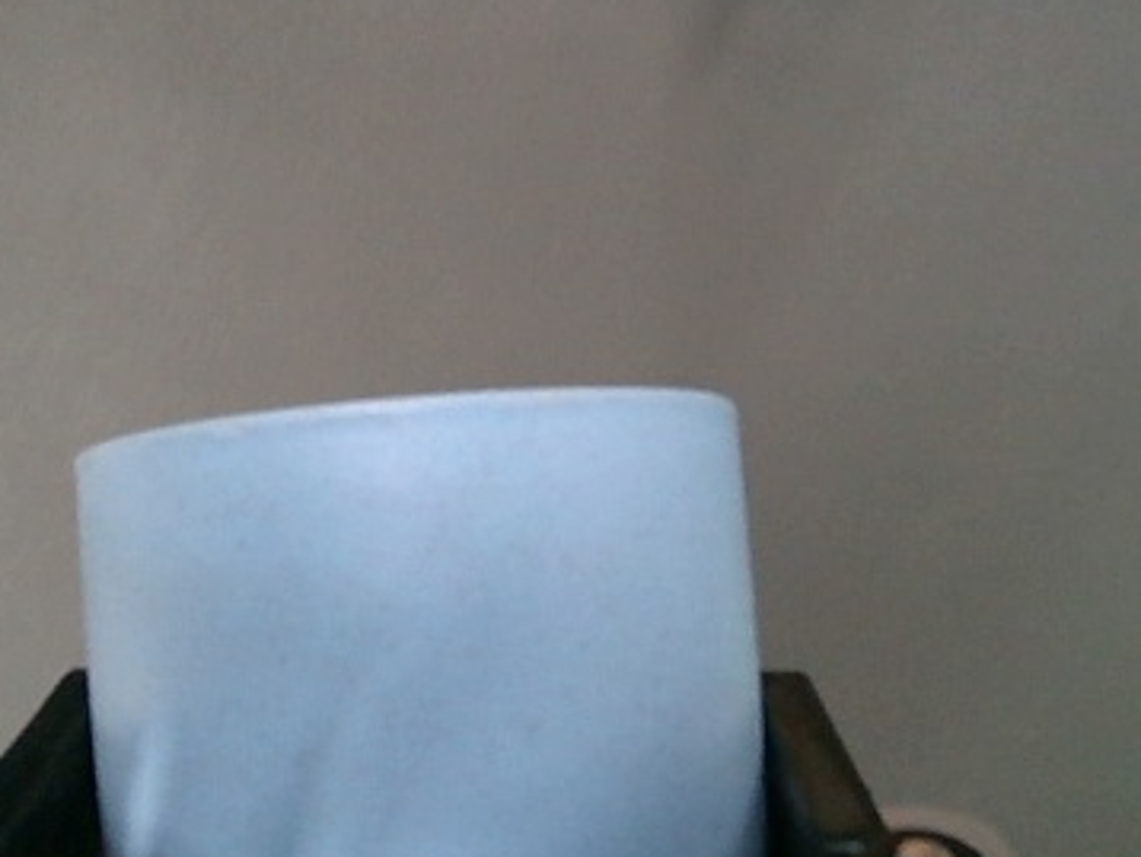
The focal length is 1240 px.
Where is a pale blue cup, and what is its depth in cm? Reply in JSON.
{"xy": [428, 721], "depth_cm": 11.4}
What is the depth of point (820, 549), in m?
0.555
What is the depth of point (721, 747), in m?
0.129
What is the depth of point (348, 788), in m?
0.114
